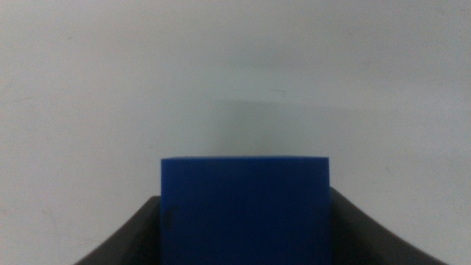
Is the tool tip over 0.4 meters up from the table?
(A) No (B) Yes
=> A
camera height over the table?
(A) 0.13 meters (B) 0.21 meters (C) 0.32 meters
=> C
